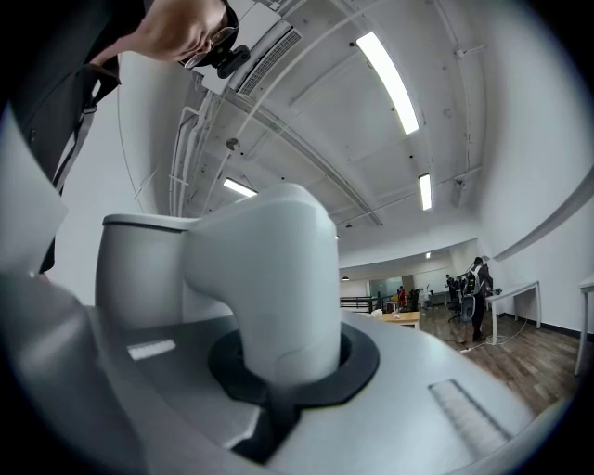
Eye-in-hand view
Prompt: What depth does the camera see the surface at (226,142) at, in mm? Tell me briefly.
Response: The depth of the surface at (226,142) is 1410 millimetres.

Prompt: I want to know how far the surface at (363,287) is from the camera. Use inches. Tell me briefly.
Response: From where the picture was taken, the surface at (363,287) is about 223.2 inches away.

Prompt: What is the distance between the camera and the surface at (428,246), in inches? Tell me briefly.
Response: The surface at (428,246) lies at roughly 116.5 inches from the camera.

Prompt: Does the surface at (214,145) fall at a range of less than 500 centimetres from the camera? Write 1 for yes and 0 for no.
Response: 1

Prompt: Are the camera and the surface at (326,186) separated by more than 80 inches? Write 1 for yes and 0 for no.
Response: 1

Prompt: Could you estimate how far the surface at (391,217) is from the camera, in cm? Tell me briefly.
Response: The range from the camera to the surface at (391,217) is 374.6 centimetres.

